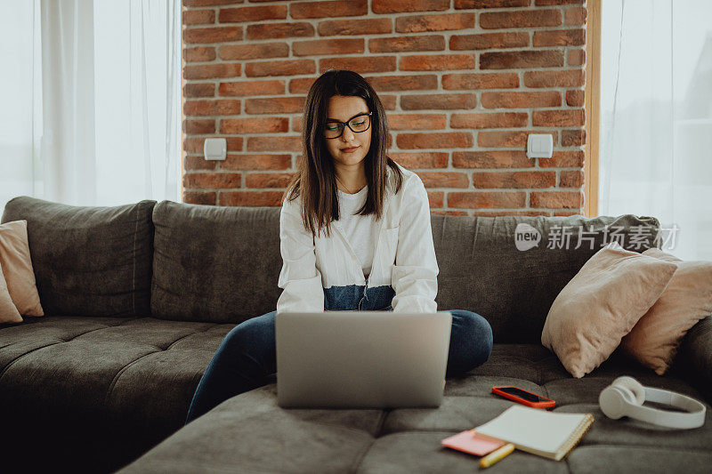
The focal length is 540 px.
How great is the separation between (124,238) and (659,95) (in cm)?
221

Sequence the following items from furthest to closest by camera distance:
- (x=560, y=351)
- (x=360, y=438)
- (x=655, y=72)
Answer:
(x=655, y=72) > (x=560, y=351) > (x=360, y=438)

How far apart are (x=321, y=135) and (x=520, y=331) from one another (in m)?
0.92

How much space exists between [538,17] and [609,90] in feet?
1.37

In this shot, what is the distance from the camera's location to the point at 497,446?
2.95 feet

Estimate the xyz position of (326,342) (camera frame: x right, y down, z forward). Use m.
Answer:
(-0.06, 0.20, 1.03)

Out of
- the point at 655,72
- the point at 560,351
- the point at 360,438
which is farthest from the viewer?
the point at 655,72

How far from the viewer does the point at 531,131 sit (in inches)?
86.8

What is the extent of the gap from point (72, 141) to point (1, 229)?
745 millimetres

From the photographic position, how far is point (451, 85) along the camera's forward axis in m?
2.25

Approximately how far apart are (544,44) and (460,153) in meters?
0.55

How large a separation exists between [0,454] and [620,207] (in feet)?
7.70

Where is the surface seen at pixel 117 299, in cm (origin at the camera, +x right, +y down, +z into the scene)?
(-94, 25, 212)

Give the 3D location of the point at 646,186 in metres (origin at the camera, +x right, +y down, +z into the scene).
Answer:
(1.17, -0.20, 2.16)

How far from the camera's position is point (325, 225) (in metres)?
1.59

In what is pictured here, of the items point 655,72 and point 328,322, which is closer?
point 328,322

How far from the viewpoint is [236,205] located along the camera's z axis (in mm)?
2504

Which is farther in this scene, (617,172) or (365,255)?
(617,172)

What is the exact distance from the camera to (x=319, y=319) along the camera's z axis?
1.02 meters

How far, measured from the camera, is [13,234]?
2115 millimetres

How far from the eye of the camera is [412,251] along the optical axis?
1.56m

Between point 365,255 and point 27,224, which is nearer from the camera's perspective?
point 365,255

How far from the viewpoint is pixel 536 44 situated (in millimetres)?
2186
